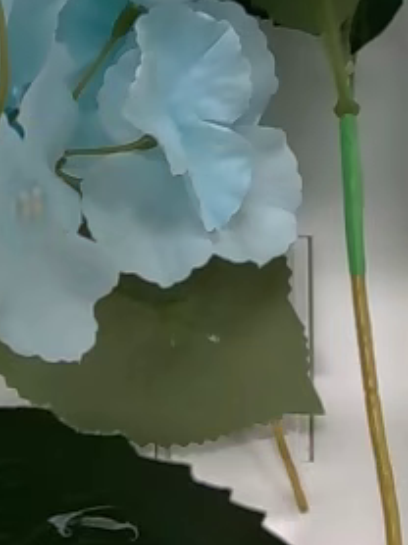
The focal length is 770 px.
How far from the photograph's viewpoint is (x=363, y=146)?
257 millimetres

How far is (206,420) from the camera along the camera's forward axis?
0.794 feet

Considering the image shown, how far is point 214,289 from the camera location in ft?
0.779

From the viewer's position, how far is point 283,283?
9.42 inches

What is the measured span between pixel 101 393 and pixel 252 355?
4.9 centimetres

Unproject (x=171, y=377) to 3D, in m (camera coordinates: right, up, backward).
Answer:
(-0.010, -0.033, -0.237)

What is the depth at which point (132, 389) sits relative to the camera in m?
0.238

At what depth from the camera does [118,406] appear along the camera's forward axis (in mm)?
239

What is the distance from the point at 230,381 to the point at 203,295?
2.9 centimetres

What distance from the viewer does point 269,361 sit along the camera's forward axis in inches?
9.42

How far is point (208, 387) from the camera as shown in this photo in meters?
0.239

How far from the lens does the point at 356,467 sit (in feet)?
0.823

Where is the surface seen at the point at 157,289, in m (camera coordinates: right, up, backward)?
(-0.014, -0.005, -0.235)

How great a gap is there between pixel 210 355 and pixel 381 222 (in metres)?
0.073

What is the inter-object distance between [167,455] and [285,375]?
0.155 ft

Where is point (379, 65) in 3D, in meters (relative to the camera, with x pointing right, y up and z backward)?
(0.058, 0.068, -0.258)
